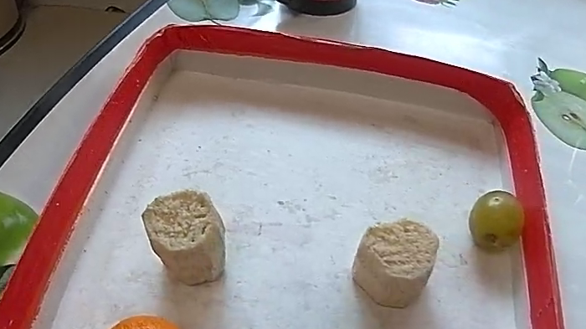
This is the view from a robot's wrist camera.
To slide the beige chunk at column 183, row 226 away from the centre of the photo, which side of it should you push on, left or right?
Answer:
Right.
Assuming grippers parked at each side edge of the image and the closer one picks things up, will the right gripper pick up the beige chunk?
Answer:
No.
